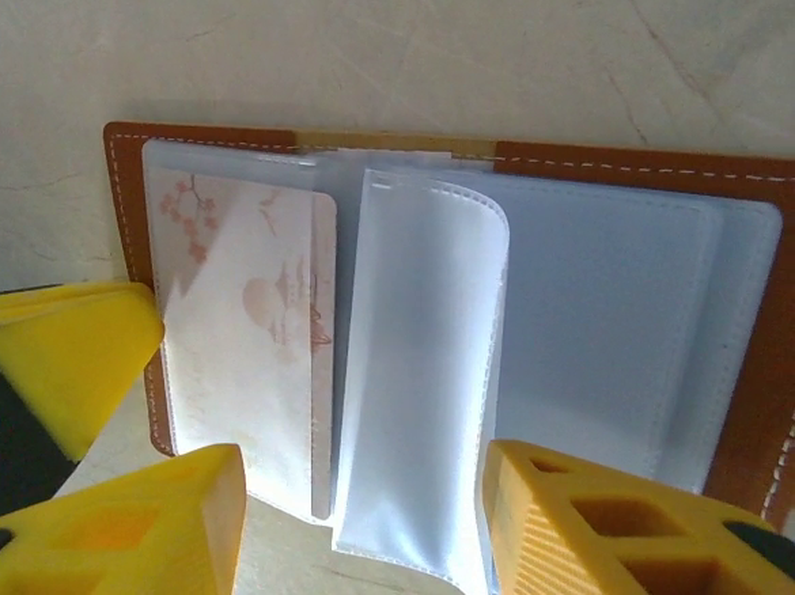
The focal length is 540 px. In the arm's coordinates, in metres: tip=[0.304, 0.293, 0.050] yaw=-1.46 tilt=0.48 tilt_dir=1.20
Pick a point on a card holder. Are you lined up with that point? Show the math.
Card holder: at (129, 201)
Where the gripper would land: (410, 408)
Gap right in the image ≈ -0.087 m
Gap up in the image ≈ 0.040 m
Image right, in the arm's axes = (cos(yaw), sin(yaw)) = (cos(-1.46), sin(-1.46)) = (0.111, -0.994)
Image up, in the arm's axes = (-sin(yaw), cos(yaw)) = (0.994, 0.111)
Move = gap right · image right + gap up · image up = -0.087 · (0.111, -0.994) + 0.040 · (0.994, 0.111) = (0.030, 0.091) m
New position = tip + move = (0.304, 0.293) + (0.030, 0.091) = (0.334, 0.384) m
Distance to move = √(0.030² + 0.091²) = 0.096 m
Lined up (within 0.02 m)? 0.096 ≥ 0.02, so no
